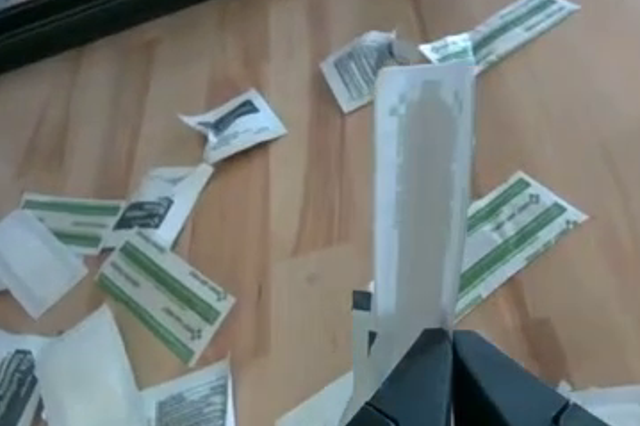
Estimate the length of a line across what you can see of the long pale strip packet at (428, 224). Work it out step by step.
Real span ≈ 1.8 cm
Edge pixels: (373, 223), (464, 226)
Apparent span = sqrt((464 - 373)^2 + (226 - 223)^2) = 91 px
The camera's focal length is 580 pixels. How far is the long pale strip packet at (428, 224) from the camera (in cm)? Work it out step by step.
Depth = focal length * real span / apparent span = 580 * 1.8 / 91 = 11.5 cm
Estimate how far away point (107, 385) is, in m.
0.246
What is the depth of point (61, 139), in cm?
38.3
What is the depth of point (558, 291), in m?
0.221
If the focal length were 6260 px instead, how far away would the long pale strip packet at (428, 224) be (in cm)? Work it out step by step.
Depth = focal length * real span / apparent span = 6260 * 1.8 / 91 = 123.8 cm
